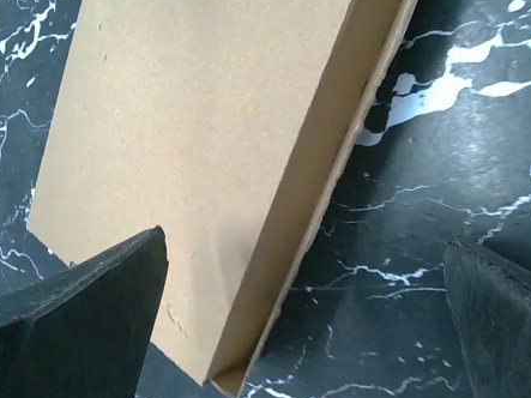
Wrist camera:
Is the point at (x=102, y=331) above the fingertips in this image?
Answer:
no
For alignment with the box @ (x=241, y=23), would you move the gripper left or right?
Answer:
left
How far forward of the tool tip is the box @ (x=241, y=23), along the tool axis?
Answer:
about 67 millimeters
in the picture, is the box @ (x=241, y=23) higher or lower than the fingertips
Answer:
higher
